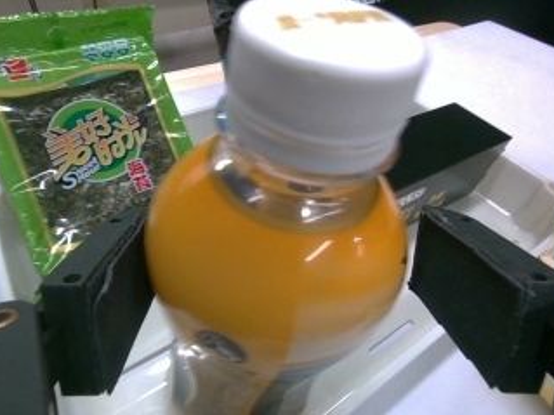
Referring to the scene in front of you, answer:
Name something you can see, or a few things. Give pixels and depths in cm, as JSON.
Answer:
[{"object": "bottle", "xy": [275, 250], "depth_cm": 6.3}]

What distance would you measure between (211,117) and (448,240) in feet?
0.74

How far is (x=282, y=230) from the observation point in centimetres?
6.3

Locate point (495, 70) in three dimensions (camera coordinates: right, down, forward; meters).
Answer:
(0.273, -0.172, 0.491)

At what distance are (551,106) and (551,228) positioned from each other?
27.7 cm

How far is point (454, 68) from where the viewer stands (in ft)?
1.57

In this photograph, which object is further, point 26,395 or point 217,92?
point 217,92

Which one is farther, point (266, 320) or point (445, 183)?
point (445, 183)

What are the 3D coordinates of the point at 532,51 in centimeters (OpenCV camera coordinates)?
(35.5, -21.9, 55.0)

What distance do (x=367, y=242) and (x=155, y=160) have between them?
0.19 meters

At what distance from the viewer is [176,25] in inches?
58.22

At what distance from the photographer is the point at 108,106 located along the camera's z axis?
219 mm

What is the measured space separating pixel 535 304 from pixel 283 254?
43 mm

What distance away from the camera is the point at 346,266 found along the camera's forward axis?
64 millimetres

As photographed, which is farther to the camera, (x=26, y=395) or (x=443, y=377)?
(x=443, y=377)

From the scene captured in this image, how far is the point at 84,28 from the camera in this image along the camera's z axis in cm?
21.2

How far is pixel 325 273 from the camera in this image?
6.3 cm

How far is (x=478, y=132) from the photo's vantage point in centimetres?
26.2
